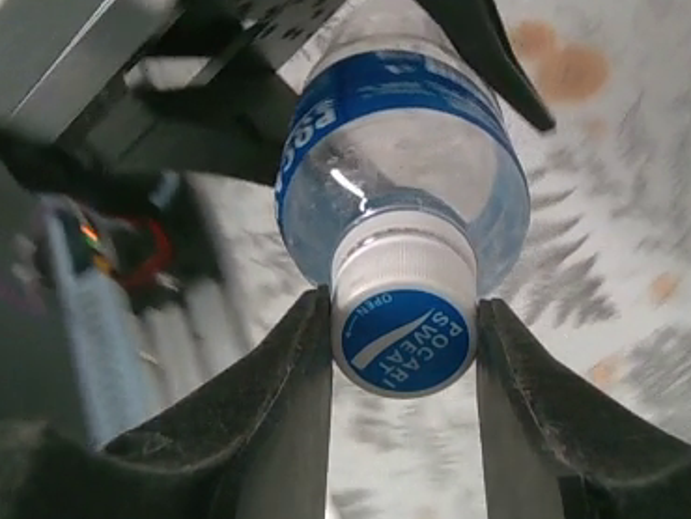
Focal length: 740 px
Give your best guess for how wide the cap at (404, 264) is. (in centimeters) approx. 2.7 centimeters
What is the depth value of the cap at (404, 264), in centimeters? approx. 13.9 centimeters
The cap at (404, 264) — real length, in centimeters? approx. 3.8 centimeters
